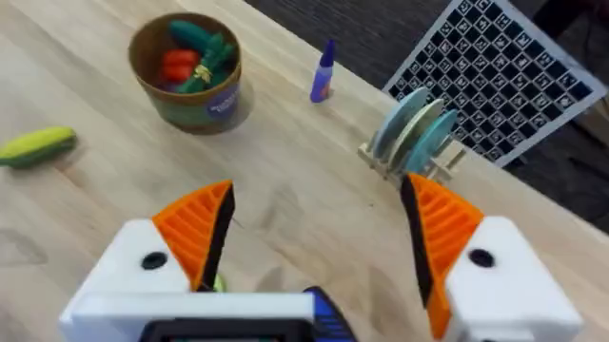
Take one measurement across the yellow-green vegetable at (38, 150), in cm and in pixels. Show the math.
Physical size: about 4.3 cm
Endpoints: (32, 132), (42, 162)
Apparent size = sqrt((42 - 32)^2 + (162 - 132)^2) = 32 px
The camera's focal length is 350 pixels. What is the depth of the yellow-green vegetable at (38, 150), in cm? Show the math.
Depth = focal length * physical size / apparent size = 350 * 4.3 / 32 = 47.0 cm
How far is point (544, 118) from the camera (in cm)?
131.8
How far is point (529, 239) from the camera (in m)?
0.500
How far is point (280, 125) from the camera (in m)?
0.532
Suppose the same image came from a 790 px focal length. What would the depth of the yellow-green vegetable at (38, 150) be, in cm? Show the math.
Depth = focal length * physical size / apparent size = 790 * 4.3 / 32 = 106.2 cm
